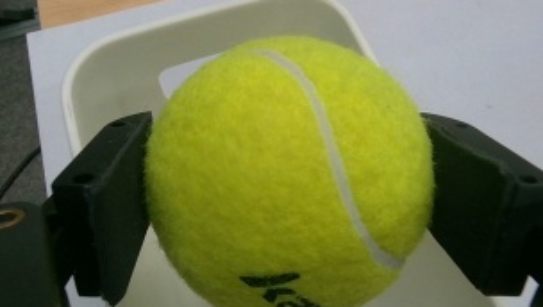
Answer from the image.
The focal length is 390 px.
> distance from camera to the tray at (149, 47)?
13.9 centimeters
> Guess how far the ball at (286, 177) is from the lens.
5.8 centimeters
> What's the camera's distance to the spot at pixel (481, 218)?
8.0 centimeters
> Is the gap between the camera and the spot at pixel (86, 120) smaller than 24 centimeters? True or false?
true
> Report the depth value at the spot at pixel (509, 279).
7.9 centimeters
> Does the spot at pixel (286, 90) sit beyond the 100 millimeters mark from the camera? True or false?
false
